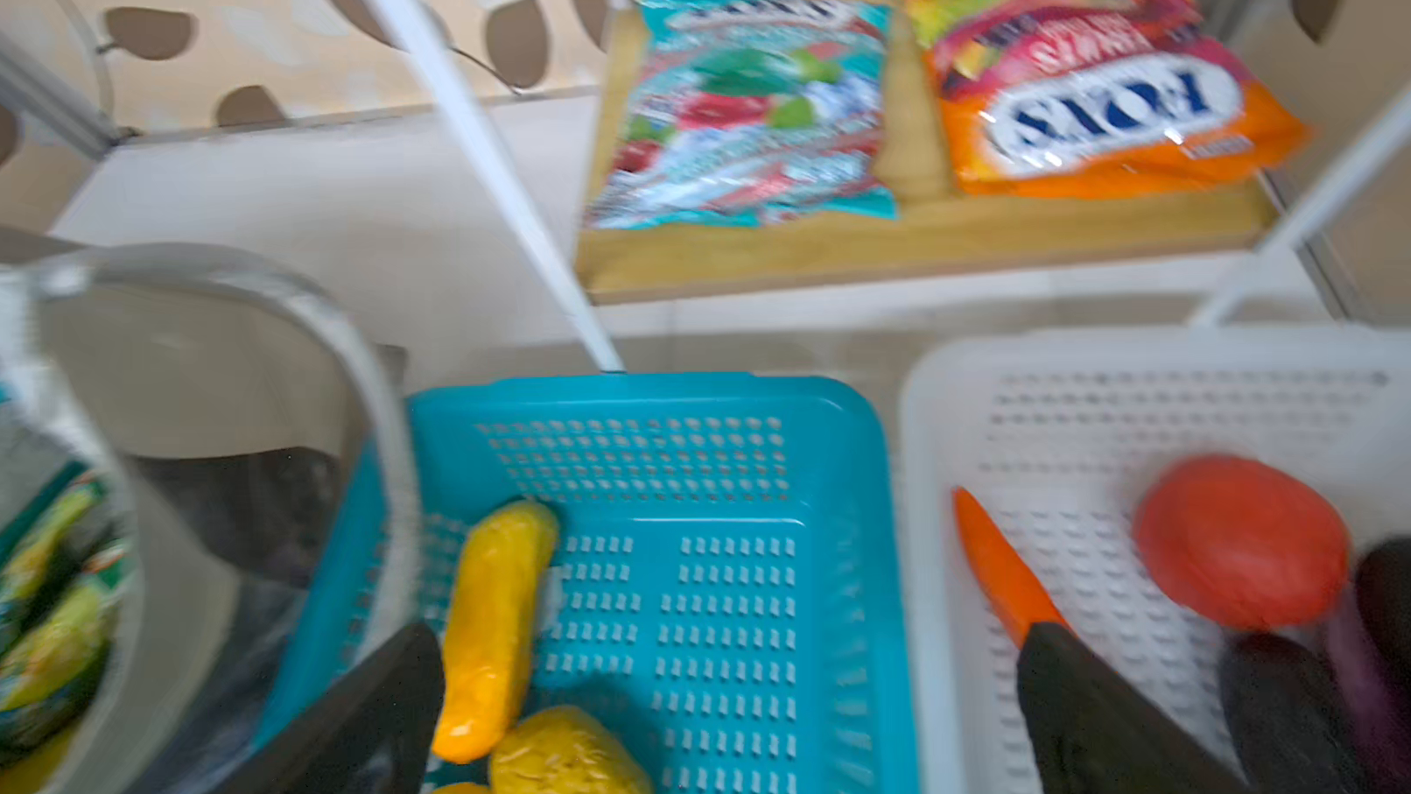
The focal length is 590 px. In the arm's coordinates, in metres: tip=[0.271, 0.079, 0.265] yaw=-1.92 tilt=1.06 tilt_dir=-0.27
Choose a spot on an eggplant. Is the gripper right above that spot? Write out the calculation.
Eggplant: pixel (1408, 588)
Going straight down, the gripper lands at: (793, 711)
Gap right in the image ≈ 0.254 m
Gap up in the image ≈ 0.035 m
Image right, in the arm's axes = (cos(yaw), sin(yaw)) = (cos(-1.92), sin(-1.92)) = (-0.342, -0.940)
Image up, in the arm's axes = (-sin(yaw), cos(yaw)) = (0.940, -0.342)
Move = gap right × image right + gap up × image up = 0.254 × (-0.342, -0.940) + 0.035 × (0.940, -0.342) = (-0.054, -0.251) m
Target = tip + move = (0.271, 0.079) + (-0.054, -0.251) = (0.217, -0.172) m
Distance to move = √((-0.054)² + (-0.251)²) = 0.257 m
Lined up (within 0.02 m)? 0.257 ≥ 0.02, so no
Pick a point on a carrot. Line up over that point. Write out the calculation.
Carrot: pixel (1018, 595)
Going straight down, the gripper lands at: (793, 711)
Gap right in the image ≈ 0.114 m
Gap up in the image ≈ 0.044 m
Image right, in the arm's axes = (cos(yaw), sin(yaw)) = (cos(-1.92), sin(-1.92)) = (-0.342, -0.940)
Image up, in the arm's axes = (-sin(yaw), cos(yaw)) = (0.940, -0.342)
Move = gap right × image right + gap up × image up = 0.114 × (-0.342, -0.940) + 0.044 × (0.940, -0.342) = (0.002, -0.122) m
Target = tip + move = (0.271, 0.079) + (0.002, -0.122) = (0.273, -0.043) m
Distance to move = √(0.002² + (-0.122)²) = 0.122 m
Already lined up (within 0.02 m)? 0.122 ≥ 0.02, so no
